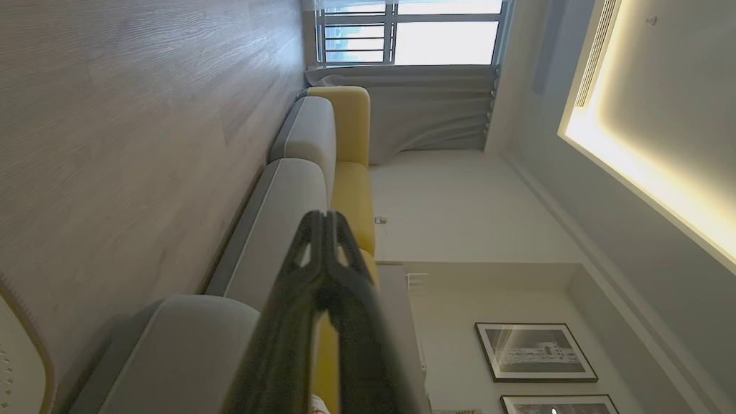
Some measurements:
Next: depth of the spot at pixel x=557, y=121 minus depth of the spot at pixel x=69, y=19. [cm] No need to be exact. Say it as you would aloud.
=> Three hundred two centimetres.
Which is farther away in this picture, the spot at pixel x=510, y=249 or the spot at pixel x=79, y=217?
=> The spot at pixel x=510, y=249.
Estimate depth: the spot at pixel x=660, y=150. [cm] No need to be exact. Say it as you would aloud.
=> Two hundred seventy-one centimetres.
For this image, determine the depth of the spot at pixel x=592, y=320. [cm] No need to be exact. Say it as you would aloud.
=> Two hundred seventy-three centimetres.
How far from the camera would you say the spot at pixel x=359, y=77 is in cm? No need to be exact. Say it as you would aloud.
=> Three hundred seventy-five centimetres.
Now find how far the spot at pixel x=510, y=249 is from the spot at pixel x=359, y=77. [cm] No need to be exact. Say it as you would aloud.
=> Two hundred thirty centimetres.
